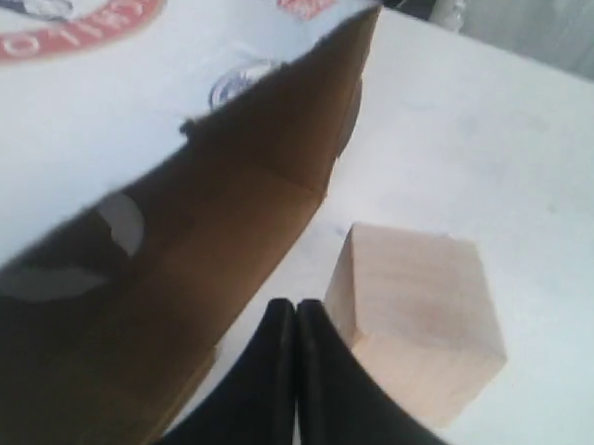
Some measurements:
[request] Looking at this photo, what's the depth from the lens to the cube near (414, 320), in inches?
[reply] 7.6 in
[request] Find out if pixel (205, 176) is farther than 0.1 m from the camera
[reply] Yes
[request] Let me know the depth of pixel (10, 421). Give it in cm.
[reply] 19.5 cm
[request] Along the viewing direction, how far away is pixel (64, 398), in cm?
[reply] 20.5 cm
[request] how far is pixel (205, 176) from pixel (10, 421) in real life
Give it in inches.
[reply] 6.8 in
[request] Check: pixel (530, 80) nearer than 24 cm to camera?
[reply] No
